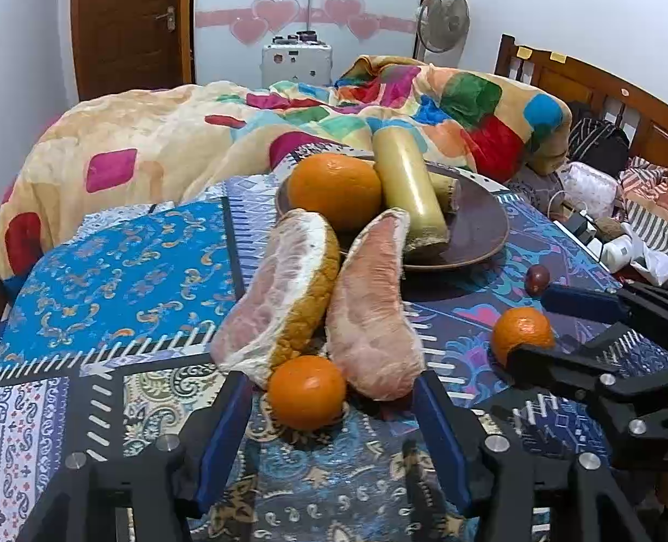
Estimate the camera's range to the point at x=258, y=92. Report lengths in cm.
90.9 cm
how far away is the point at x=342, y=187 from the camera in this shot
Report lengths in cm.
21.3 cm
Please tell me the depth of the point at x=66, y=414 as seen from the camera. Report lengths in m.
0.124 m
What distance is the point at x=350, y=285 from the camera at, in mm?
167 mm
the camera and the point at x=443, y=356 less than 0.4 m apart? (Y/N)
Y
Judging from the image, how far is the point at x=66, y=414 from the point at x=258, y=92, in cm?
100.8 cm
